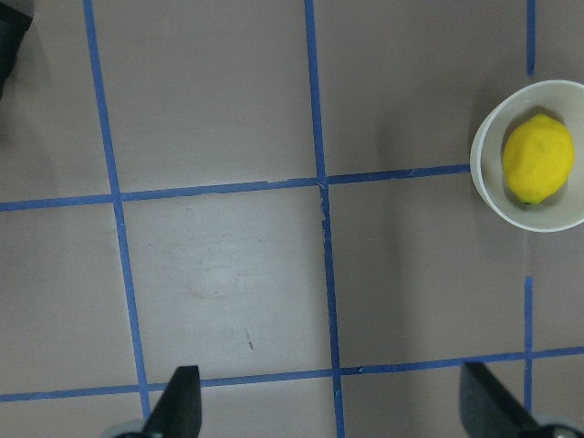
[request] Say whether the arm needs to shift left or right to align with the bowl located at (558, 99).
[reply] right
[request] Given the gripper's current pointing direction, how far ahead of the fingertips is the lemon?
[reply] About 28 centimeters.
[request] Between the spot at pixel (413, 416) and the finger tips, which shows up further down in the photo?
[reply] The spot at pixel (413, 416) is further down in the photo.
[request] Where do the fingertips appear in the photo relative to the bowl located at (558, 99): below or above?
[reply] The fingertips appear below the bowl located at (558, 99) in the photo.
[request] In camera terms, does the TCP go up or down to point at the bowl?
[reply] It has to go up to point at the bowl.
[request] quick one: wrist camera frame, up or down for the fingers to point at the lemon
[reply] Looks like up.
